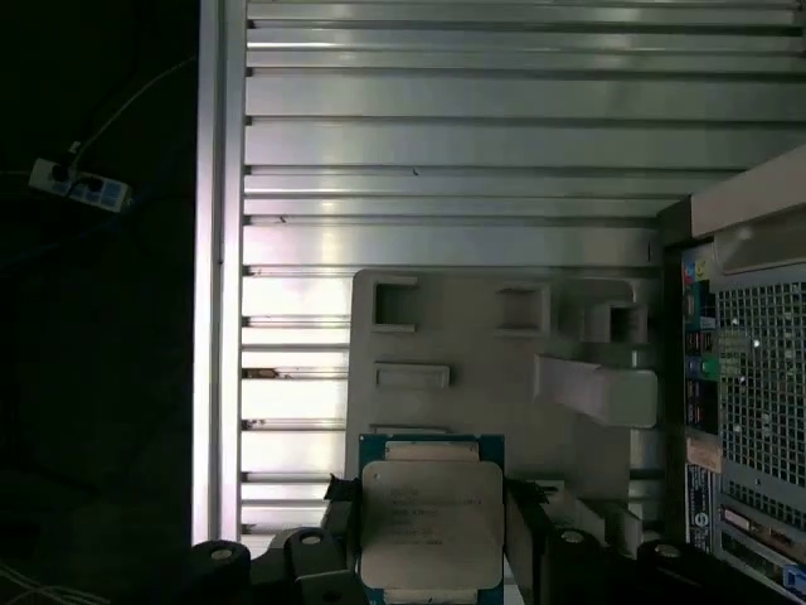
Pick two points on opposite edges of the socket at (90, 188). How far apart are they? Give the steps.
Physical span ≈ 23.5 cm
Edge pixels: (31, 171), (130, 201)
Span in pixels = sqrt((130 - 31)^2 + (201 - 171)^2) = 103 px
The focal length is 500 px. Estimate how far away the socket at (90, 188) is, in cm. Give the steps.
Depth = focal length * physical span / span in pixels = 500 * 23.5 / 103 = 114.1 cm
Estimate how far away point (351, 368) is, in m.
0.377
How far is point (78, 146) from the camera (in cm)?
118.0
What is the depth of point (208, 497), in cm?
37.6
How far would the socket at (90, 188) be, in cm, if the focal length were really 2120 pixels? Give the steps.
Depth = focal length * physical span / span in pixels = 2120 * 23.5 / 103 = 483.7 cm
